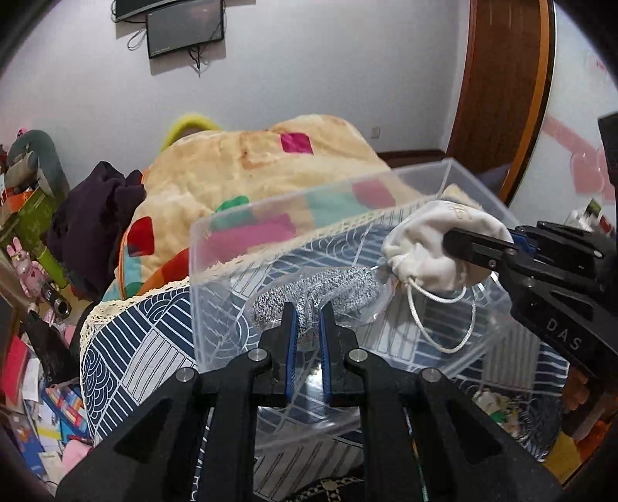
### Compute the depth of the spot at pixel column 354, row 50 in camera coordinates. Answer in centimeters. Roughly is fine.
106 cm

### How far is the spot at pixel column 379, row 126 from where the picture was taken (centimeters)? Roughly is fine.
155 cm

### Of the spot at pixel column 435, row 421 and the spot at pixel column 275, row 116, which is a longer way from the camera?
the spot at pixel column 275, row 116

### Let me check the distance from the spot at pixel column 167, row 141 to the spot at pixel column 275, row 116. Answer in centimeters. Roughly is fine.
65 cm

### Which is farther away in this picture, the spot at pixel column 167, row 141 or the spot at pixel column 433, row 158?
the spot at pixel column 433, row 158

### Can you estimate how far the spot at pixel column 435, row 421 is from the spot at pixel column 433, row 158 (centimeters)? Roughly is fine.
232 cm

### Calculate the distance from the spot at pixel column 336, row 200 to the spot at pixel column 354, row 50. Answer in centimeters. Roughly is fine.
149 cm

